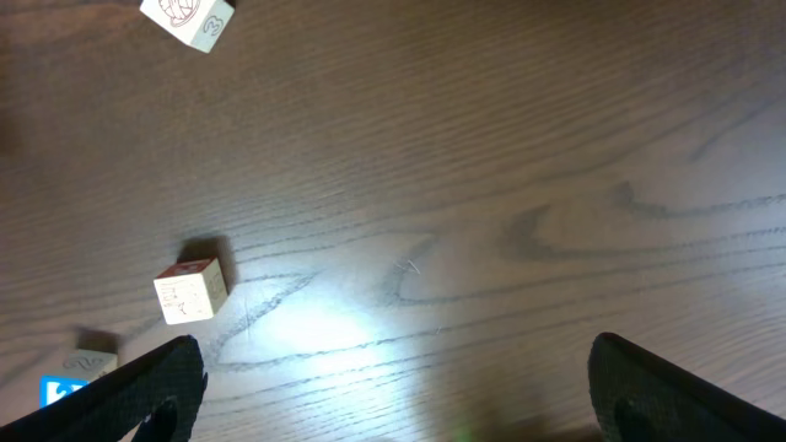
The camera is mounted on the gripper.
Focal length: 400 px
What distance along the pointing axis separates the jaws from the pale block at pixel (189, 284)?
around 127 millimetres
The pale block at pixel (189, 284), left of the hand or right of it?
left
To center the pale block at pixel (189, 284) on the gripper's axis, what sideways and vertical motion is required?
120 millimetres to the left and 63 millimetres down
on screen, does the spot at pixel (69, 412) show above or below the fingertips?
below
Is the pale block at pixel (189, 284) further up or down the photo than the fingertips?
up
